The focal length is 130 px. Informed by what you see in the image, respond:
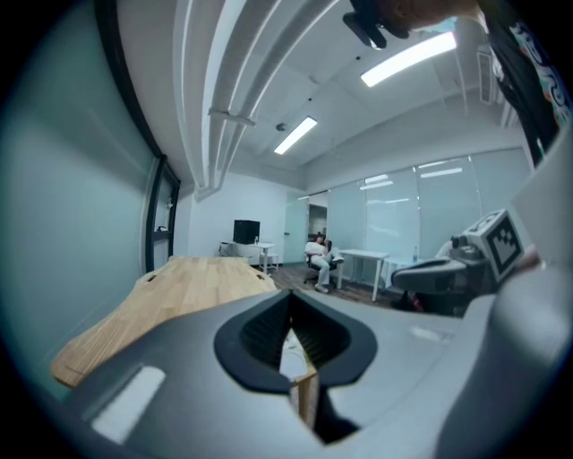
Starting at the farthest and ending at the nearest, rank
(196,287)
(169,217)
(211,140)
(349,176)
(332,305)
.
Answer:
(349,176), (169,217), (211,140), (196,287), (332,305)

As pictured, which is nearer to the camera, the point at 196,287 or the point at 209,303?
the point at 209,303

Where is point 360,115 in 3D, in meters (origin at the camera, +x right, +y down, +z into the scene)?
(1.543, -2.328, 2.191)

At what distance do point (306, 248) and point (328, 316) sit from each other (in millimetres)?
2973

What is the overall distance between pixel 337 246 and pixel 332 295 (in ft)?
5.012

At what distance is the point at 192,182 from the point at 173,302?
2.265 meters

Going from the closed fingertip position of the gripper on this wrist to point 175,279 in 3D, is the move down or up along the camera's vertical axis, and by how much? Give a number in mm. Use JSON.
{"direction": "down", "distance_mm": 269}

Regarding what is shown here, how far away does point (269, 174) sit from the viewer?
401.2cm

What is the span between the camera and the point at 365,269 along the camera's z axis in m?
2.677

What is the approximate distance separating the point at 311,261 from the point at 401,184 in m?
2.473

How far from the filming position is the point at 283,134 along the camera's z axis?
3.023 m

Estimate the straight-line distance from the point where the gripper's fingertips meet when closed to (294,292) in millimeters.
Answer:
6

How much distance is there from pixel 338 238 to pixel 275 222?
73.93 inches

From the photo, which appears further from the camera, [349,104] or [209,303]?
[349,104]

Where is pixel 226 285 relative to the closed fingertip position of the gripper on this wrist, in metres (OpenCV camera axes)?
(-0.355, 0.290, 0.567)

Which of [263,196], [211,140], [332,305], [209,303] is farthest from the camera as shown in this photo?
[263,196]

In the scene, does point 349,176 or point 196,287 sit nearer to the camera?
point 196,287

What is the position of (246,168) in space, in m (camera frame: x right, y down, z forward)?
(-1.193, -1.602, 3.640)

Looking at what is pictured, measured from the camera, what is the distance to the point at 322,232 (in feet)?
13.953

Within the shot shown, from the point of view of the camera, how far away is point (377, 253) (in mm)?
2285

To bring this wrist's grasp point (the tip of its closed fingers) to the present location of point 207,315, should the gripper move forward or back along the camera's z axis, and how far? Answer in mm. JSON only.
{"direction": "back", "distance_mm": 53}

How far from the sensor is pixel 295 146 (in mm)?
3548

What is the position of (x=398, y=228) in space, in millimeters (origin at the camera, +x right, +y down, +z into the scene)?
(2156, 75, 2183)

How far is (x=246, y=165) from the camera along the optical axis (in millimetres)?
3638

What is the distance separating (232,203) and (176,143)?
250.4 cm

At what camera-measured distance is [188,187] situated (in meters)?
2.014

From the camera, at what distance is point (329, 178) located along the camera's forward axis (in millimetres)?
3833
